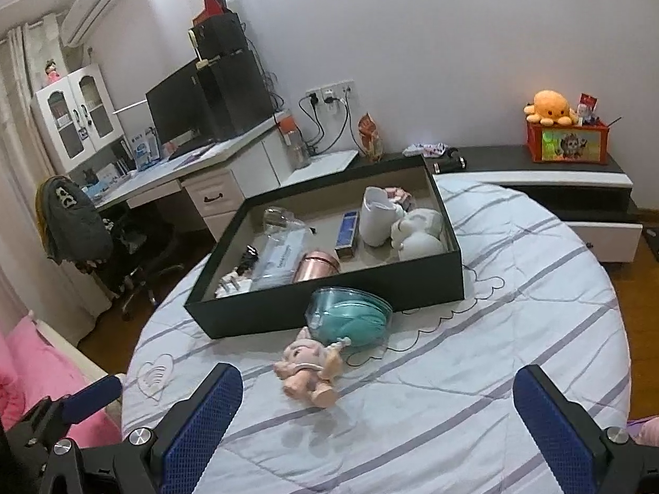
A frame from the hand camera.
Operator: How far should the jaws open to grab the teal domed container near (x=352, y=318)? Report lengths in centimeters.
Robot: 4.1 cm.
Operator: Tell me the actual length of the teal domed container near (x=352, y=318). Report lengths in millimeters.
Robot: 69 mm.
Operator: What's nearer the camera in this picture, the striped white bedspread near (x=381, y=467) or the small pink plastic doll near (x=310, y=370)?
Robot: The striped white bedspread.
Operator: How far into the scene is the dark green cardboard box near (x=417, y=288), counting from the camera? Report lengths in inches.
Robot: 10.7 in.
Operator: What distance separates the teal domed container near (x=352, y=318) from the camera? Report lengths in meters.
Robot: 0.249 m.
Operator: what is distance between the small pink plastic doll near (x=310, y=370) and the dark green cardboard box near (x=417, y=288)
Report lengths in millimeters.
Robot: 112 mm.
